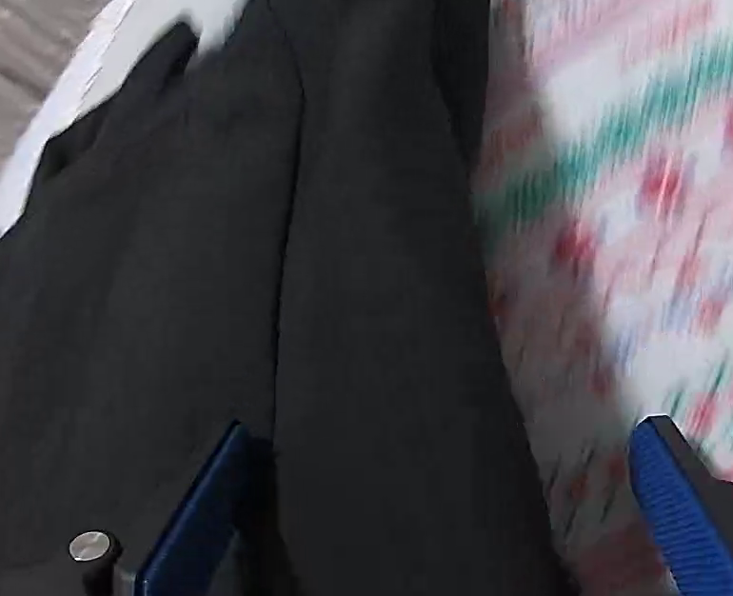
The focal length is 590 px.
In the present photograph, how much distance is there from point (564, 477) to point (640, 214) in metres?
0.067

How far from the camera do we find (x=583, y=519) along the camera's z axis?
0.114 m

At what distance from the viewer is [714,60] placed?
0.134 meters

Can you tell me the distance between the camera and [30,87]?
170.7 centimetres

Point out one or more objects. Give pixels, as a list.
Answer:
- black garment [271, 220]

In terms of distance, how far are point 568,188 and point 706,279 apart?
0.161ft

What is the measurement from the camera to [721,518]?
0.072m

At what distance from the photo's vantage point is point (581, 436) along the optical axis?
12.3 centimetres

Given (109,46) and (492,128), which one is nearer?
(492,128)

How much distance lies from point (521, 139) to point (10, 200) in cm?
95.0

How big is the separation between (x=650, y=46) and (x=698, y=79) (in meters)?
0.023

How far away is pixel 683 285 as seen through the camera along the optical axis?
120 millimetres

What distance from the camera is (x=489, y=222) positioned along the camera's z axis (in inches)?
6.54

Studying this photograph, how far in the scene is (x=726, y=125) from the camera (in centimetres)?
12.5

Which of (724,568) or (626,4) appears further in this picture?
(626,4)

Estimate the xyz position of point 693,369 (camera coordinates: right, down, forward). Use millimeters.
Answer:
(70, 16, 111)

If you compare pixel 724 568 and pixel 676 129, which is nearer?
pixel 724 568

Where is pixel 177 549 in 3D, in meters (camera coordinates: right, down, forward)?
(-0.030, 0.038, 0.081)
